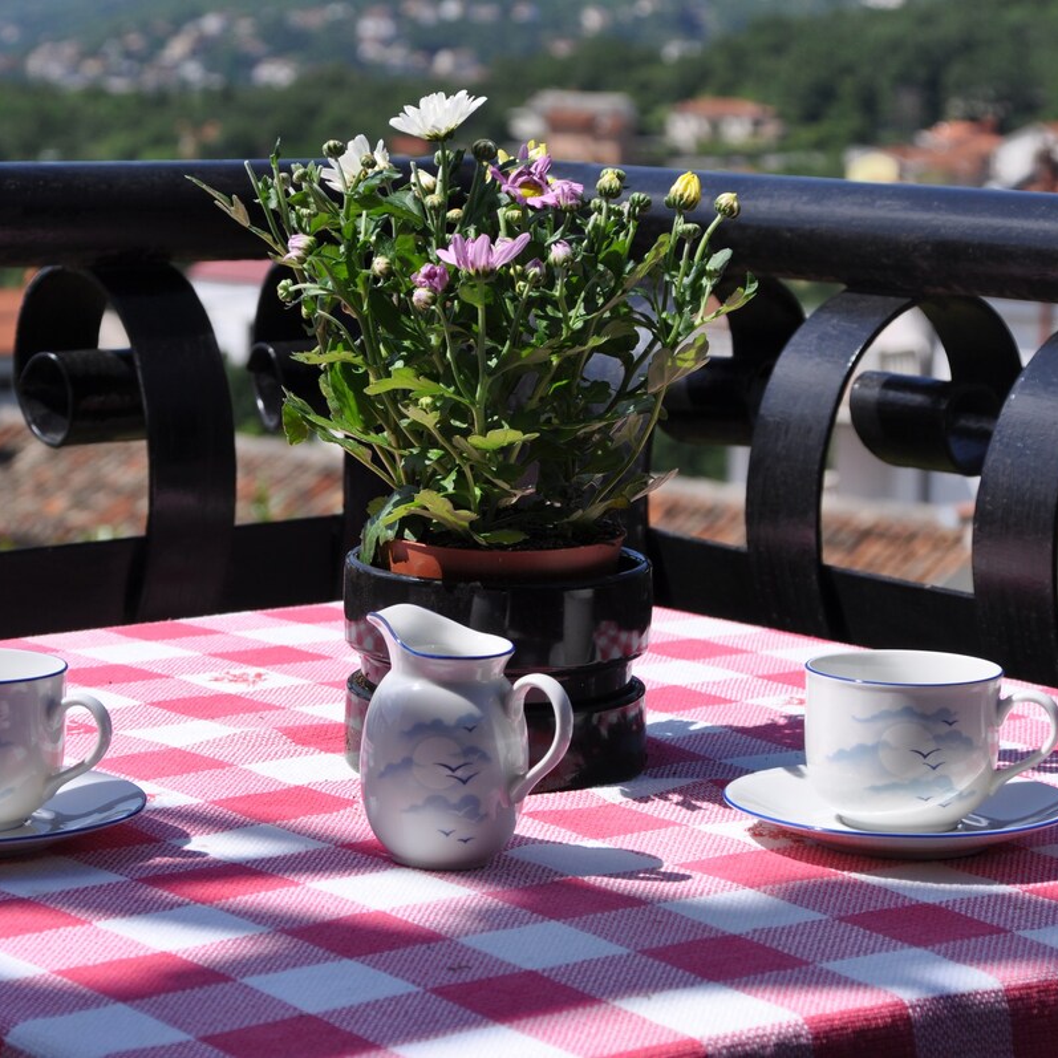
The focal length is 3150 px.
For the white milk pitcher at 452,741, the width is 0.08 m.
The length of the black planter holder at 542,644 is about 0.14 m.
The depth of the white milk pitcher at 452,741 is 1.28 m.
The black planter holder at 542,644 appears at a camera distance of 1.40 m.
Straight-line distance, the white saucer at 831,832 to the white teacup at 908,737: 0.05 m.
